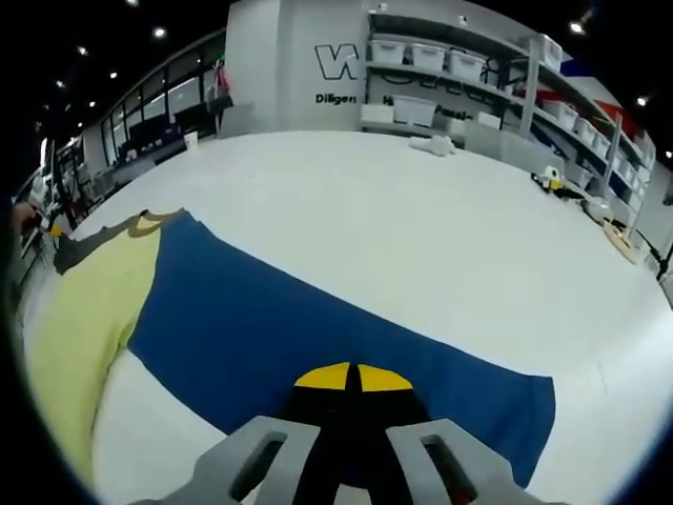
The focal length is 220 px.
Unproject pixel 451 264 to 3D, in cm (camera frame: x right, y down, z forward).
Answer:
(10.1, 0.1, 20.3)

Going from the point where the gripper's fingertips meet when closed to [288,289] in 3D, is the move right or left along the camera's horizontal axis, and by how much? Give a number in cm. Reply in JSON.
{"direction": "left", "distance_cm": 5.7}

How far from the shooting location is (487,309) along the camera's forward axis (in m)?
0.161

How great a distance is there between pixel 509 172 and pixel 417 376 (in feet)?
2.664

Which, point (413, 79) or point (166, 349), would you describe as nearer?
point (166, 349)

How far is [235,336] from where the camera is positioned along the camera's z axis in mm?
133

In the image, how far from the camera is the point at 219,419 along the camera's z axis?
0.294ft

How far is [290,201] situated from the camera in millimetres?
288

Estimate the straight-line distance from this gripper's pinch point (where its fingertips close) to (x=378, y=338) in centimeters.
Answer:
1.5

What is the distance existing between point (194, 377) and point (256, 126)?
105.46 inches

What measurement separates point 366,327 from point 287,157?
18.11 inches

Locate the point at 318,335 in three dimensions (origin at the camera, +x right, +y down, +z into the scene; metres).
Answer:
(-0.020, 0.046, 0.139)

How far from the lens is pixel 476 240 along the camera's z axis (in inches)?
9.40

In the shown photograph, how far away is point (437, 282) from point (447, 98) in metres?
2.563

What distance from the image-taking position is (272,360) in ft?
0.405

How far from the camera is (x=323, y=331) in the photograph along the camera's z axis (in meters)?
0.141

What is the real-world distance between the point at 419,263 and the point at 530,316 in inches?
4.92

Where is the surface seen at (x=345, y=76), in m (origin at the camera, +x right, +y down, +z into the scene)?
(-0.035, -2.023, 1.776)

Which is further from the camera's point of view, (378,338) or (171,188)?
(171,188)

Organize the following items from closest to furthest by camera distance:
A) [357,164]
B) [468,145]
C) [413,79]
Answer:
[357,164] < [468,145] < [413,79]

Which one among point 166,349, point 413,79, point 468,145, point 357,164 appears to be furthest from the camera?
point 413,79

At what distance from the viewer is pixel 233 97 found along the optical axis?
5.808 ft

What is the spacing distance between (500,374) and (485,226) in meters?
0.217

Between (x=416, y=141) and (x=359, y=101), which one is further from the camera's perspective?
(x=359, y=101)

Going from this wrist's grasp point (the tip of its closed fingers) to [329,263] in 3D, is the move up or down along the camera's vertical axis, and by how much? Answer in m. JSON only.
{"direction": "up", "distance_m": 0.056}

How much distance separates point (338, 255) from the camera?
207 millimetres

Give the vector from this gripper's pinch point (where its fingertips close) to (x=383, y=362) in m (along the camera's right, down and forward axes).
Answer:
(0.010, 0.004, -0.003)
